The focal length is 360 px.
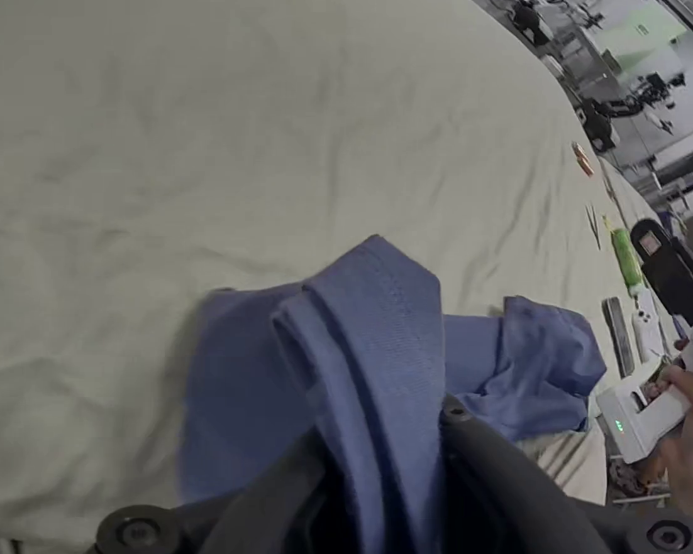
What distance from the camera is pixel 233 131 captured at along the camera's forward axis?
0.276m

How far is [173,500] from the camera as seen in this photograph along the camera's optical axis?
17.8cm

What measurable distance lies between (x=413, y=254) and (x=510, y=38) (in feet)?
3.559

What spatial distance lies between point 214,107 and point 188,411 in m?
0.235

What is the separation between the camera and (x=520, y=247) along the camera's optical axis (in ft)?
1.513

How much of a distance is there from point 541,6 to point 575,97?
1.457 metres

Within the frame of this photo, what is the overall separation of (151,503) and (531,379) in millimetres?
359

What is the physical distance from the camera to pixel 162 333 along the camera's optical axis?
20.8 cm

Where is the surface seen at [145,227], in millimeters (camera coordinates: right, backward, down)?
(-137, -219, -30)

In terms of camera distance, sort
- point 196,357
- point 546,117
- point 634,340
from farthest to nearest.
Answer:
point 546,117
point 634,340
point 196,357

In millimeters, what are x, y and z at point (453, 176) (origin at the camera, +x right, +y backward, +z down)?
(134, -425, -128)

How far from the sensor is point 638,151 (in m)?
3.522

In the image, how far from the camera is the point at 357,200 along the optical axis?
0.331 m

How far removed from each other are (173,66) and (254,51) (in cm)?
9.3

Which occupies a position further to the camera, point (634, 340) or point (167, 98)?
point (634, 340)

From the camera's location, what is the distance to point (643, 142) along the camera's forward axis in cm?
343.2

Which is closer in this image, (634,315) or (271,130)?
(271,130)

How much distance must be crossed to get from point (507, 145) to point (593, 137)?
410.0cm

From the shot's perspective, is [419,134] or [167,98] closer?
[167,98]

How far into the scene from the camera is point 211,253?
241 mm

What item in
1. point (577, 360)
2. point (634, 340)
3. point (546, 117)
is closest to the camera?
point (577, 360)

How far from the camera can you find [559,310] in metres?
0.399

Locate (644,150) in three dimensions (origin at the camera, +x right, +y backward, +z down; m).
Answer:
(4.009, -3.439, -1.655)
